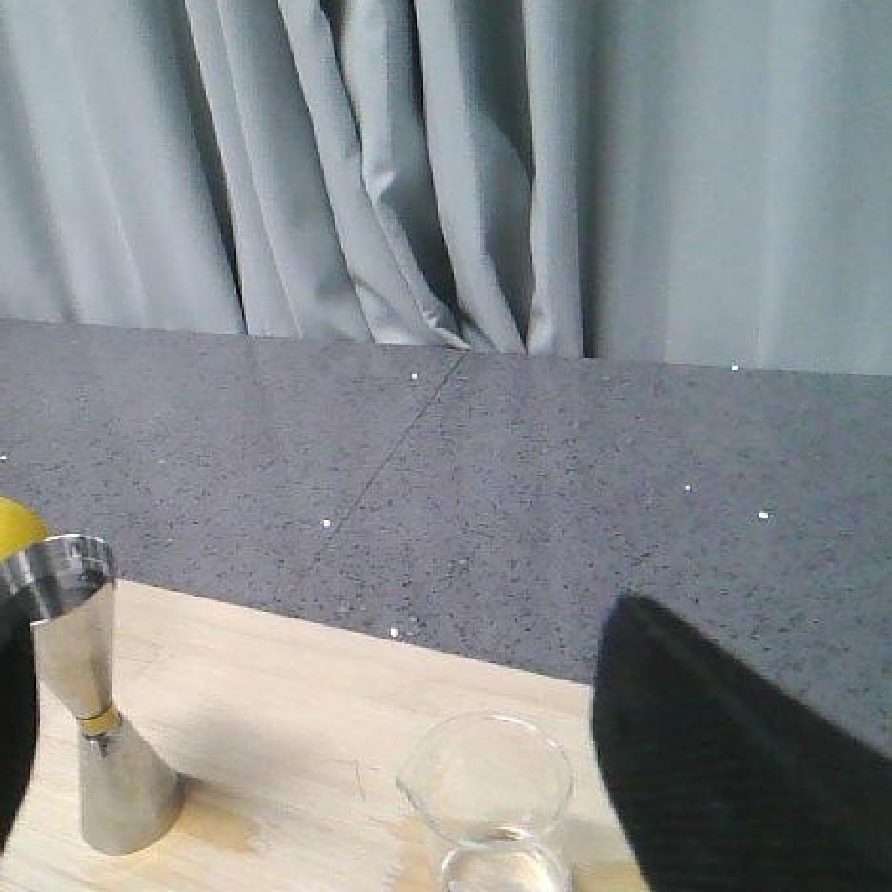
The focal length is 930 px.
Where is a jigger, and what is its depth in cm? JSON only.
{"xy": [63, 578], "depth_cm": 31.9}
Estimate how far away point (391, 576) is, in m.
0.49
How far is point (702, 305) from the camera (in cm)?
64.3
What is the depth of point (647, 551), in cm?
48.0
